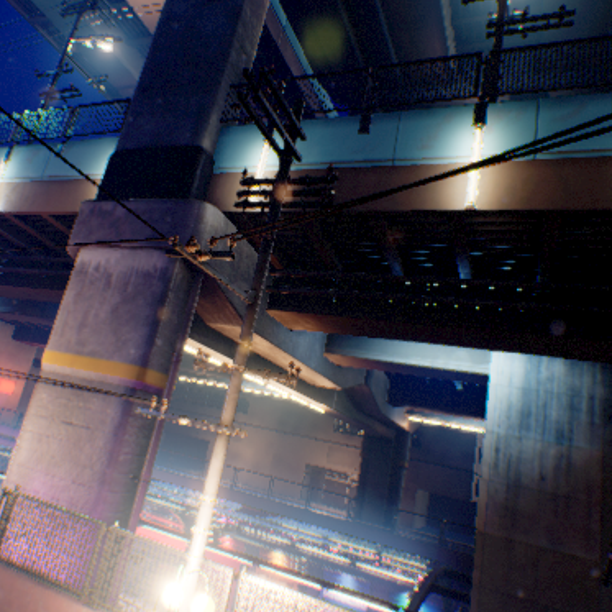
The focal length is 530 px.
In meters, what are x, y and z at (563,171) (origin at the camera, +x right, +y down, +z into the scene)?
(4.90, -2.62, 10.44)

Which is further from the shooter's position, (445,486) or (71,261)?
(445,486)

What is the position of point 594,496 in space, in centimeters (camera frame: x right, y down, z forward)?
(825, 545, 1628)

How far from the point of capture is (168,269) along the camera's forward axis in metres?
12.2

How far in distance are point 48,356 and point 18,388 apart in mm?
36424

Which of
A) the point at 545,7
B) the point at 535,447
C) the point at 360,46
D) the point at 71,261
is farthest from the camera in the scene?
the point at 360,46

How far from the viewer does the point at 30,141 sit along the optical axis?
1791cm

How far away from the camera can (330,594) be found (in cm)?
2886

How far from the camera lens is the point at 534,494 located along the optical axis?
55.0 ft

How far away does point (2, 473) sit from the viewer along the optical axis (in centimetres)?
2172

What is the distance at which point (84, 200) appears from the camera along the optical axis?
49.2 feet

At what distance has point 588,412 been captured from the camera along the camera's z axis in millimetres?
16976

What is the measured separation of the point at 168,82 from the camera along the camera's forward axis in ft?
47.0

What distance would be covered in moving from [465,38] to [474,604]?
25366 millimetres

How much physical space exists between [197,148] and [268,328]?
5.72m

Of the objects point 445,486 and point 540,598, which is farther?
point 445,486

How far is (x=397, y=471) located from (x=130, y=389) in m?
30.9

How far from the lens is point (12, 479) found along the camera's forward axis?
11.8 metres

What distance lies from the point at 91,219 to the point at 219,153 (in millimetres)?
3834

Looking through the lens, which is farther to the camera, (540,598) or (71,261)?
(71,261)

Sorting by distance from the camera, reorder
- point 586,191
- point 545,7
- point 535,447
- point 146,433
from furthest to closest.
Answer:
point 545,7
point 535,447
point 146,433
point 586,191

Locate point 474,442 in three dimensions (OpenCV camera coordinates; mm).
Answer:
(14602, 11836, 48360)

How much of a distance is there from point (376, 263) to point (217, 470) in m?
8.72
